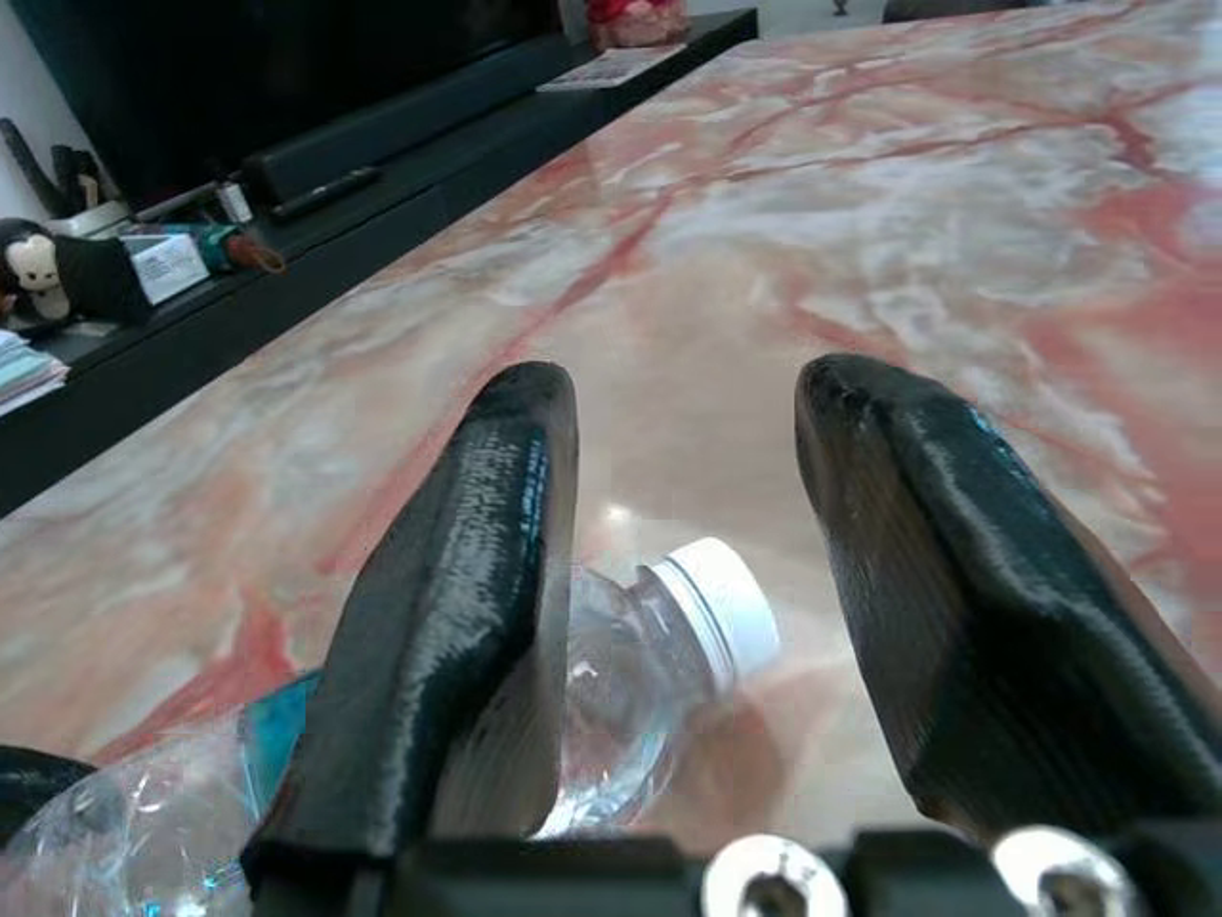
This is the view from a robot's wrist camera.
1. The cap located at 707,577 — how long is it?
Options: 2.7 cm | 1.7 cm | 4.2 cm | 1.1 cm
2.7 cm
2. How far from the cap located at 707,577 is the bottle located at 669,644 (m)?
0.015 m
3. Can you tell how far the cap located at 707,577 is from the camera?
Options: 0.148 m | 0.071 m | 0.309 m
0.148 m
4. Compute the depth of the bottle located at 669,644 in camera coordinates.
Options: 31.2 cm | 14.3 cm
14.3 cm
